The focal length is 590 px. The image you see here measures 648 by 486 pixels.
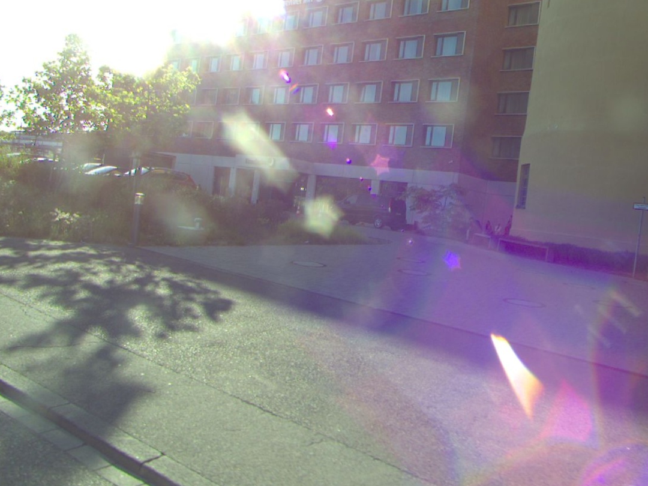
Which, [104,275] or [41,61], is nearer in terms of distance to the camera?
[104,275]

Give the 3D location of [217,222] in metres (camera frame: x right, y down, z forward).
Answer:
(-3.31, -0.63, 19.21)

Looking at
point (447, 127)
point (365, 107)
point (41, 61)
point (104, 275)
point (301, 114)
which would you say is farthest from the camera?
point (301, 114)

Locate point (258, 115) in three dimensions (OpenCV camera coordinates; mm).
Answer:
(-5508, -10671, 51915)

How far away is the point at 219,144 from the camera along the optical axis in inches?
2182

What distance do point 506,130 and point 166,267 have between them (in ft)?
113

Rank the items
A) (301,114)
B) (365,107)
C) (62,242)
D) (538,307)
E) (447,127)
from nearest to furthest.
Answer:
1. (538,307)
2. (62,242)
3. (447,127)
4. (365,107)
5. (301,114)

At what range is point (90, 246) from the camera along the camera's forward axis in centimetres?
1190

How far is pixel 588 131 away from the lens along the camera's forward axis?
21.6 metres

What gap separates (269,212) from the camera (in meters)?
16.4

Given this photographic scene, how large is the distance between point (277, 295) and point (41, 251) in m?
4.28

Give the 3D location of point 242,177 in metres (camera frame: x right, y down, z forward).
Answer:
(-7.87, -6.24, 59.60)

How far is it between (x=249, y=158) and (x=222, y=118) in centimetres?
882

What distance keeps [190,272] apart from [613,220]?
1692 cm

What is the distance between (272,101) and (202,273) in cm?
4266

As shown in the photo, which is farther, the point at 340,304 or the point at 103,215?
the point at 103,215

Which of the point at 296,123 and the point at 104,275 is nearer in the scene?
the point at 104,275

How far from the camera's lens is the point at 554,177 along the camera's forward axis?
74.6 ft

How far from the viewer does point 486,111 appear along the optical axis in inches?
1557

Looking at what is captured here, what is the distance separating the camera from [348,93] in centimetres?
4479

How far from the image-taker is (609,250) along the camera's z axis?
21.0 m

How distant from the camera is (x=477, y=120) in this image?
1531 inches

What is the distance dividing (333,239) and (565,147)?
36.0 ft
